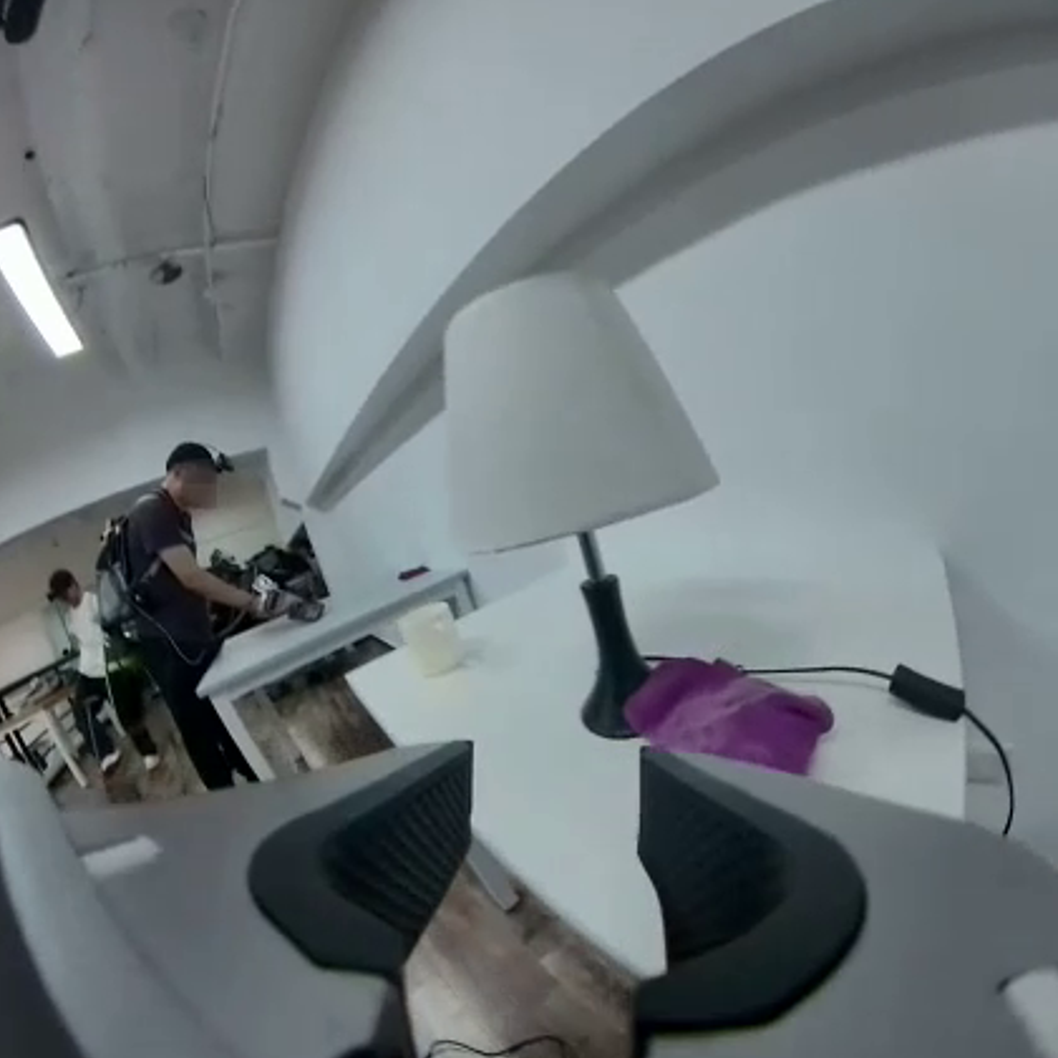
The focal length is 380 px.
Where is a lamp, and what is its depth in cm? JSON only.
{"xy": [570, 416], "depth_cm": 21.4}
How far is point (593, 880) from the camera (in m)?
0.189
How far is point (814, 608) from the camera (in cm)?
41.0
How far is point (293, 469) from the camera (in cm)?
292.7
